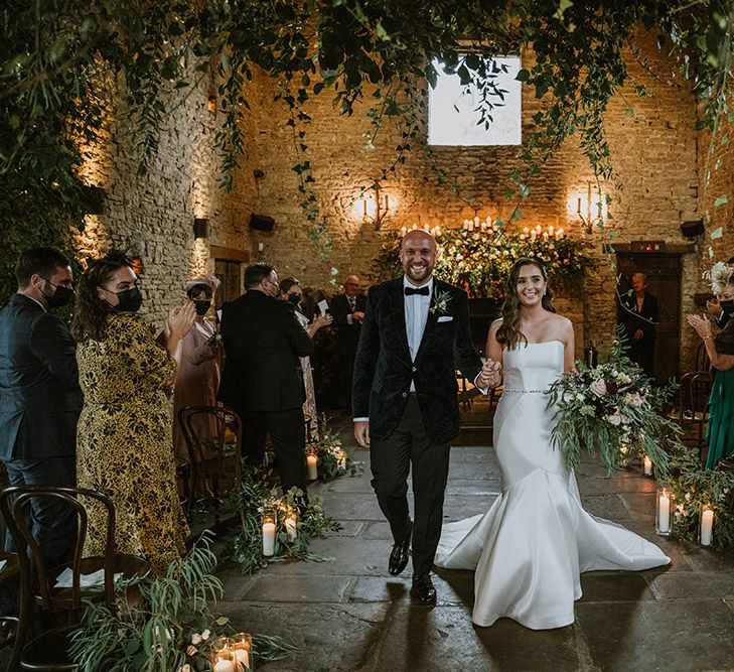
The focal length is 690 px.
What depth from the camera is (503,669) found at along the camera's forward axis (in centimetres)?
272

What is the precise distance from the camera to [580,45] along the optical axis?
2.73 m

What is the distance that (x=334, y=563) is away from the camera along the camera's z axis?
3.94 metres

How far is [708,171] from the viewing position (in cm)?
329

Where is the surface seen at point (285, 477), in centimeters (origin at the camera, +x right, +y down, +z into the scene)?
(-54, 93, 454)

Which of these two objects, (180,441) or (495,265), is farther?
(495,265)

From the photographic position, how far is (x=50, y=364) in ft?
10.8

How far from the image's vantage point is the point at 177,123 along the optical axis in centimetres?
858

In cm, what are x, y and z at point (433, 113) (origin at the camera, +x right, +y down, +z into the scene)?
(115, -386, 1189)

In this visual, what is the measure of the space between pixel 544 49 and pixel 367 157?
9.31 meters

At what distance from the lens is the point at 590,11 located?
101 inches

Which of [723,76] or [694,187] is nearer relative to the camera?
[723,76]

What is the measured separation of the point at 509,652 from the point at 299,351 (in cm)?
229

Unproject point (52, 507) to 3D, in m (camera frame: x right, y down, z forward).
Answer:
(-1.53, 0.83, 3.34)

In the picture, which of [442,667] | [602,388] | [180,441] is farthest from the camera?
[180,441]

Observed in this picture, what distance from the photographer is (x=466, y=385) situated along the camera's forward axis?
9.66 m

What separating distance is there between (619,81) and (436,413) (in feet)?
5.70

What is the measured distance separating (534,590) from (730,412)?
2474mm

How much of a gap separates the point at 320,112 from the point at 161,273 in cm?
503

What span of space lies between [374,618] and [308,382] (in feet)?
10.9

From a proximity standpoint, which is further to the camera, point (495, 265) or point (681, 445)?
point (495, 265)

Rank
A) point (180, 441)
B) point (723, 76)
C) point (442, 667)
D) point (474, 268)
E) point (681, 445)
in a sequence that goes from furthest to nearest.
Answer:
point (474, 268) → point (180, 441) → point (681, 445) → point (442, 667) → point (723, 76)

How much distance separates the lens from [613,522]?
4.44m
